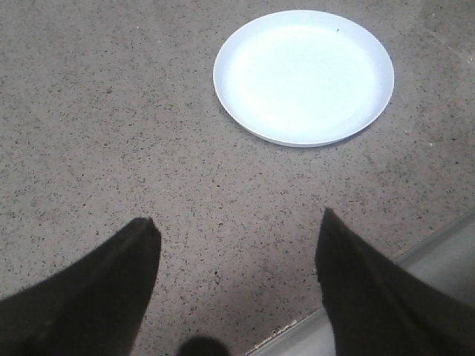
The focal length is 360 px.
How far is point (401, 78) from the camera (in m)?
0.389
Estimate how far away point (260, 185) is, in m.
0.336
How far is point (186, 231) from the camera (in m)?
0.318
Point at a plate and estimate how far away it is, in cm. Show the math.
Pixel: (302, 77)
Edges: (213, 78), (393, 78)
Size in pixels = 393 - 213 = 180 px
Physical size ≈ 18.2 cm
Distance from the camera = focal length × physical size / size in pixels = 360 × 18.2 / 180 = 36.4 cm
